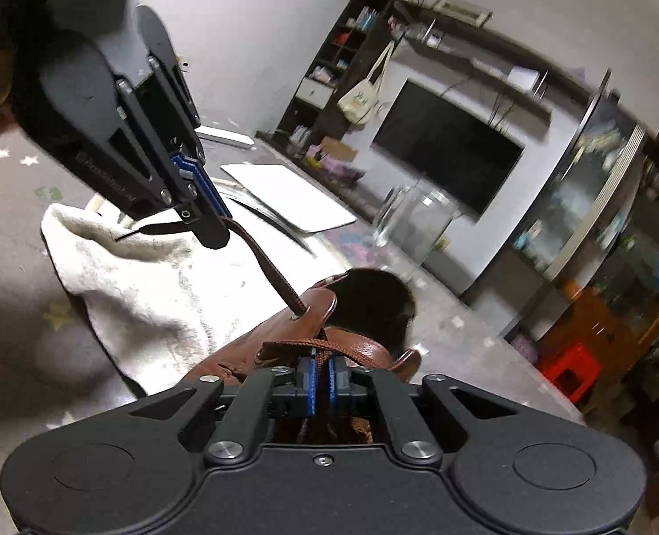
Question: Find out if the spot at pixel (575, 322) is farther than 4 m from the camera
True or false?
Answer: False

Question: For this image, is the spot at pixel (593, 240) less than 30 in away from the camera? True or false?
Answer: False

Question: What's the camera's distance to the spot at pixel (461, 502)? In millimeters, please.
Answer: Approx. 40 mm

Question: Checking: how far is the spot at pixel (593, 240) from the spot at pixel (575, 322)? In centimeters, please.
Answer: Approx. 59.8 cm

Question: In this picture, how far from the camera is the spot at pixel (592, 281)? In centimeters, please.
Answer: Approx. 180.7 cm

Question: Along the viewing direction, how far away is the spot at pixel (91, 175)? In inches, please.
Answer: Approx. 3.4 in

